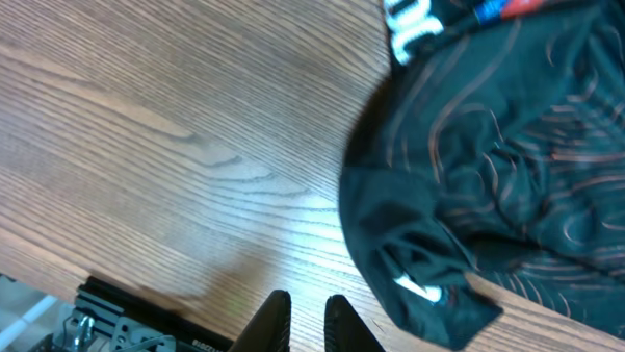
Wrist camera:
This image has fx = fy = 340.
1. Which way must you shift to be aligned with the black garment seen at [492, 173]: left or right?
right
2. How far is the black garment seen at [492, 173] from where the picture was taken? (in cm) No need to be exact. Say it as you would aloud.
twenty-five centimetres
